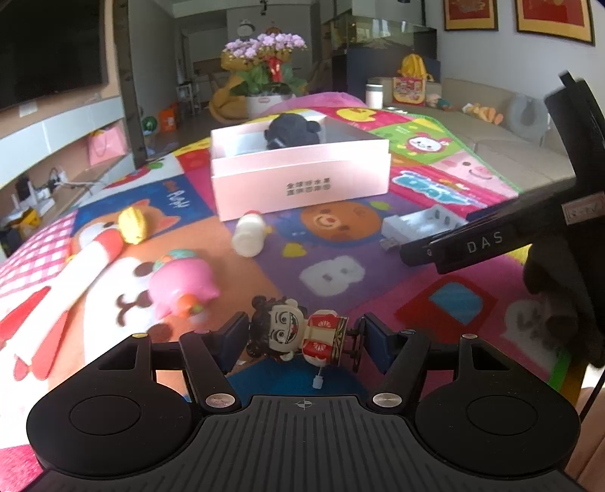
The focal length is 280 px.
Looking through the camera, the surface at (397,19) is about 2329 mm away.
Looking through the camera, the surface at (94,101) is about 1347 mm away.
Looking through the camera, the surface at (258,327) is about 129 mm away.
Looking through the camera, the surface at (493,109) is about 1356 mm away.
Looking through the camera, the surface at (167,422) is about 49 mm away.
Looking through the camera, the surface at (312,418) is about 55 mm away.
